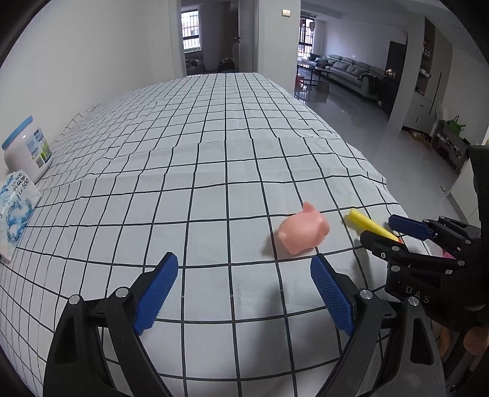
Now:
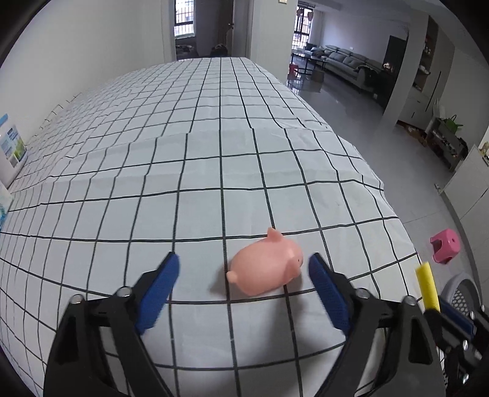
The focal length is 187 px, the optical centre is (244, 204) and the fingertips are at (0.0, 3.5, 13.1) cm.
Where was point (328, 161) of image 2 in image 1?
[339, 161]
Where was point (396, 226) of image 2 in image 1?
[397, 209]
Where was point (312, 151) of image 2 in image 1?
[326, 154]
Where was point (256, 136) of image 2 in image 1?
[281, 143]
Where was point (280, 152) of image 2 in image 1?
[301, 155]
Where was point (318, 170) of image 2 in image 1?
[332, 168]
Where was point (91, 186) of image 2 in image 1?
[139, 182]
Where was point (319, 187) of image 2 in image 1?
[334, 180]
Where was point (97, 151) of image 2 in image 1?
[138, 154]
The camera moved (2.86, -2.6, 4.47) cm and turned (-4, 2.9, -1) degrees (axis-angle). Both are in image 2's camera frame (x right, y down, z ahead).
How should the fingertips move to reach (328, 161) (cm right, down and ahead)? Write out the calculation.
In image 1: (339, 161)
Lens distortion: too large to triangulate
Estimated depth ≈ 18.8 cm
Right of the camera ≈ 9.2 cm
Down from the camera ≈ -4.8 cm
Offset = (right, down, depth) - fingertips = (9.2, -4.8, 18.8) - (0.0, 3.5, 13.1) = (9.2, -8.3, 5.7) cm
Would closing now pinch that exact spot? no
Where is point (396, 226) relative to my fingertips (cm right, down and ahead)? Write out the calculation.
In image 1: (397, 209)
Lens distortion: too large to triangulate
Estimated depth ≈ 14.7 cm
Right of the camera ≈ 15.9 cm
Down from the camera ≈ 2.3 cm
Offset = (right, down, depth) - fingertips = (15.9, 2.3, 14.7) - (0.0, 3.5, 13.1) = (15.9, -1.2, 1.6) cm
Would closing now pinch that exact spot? no
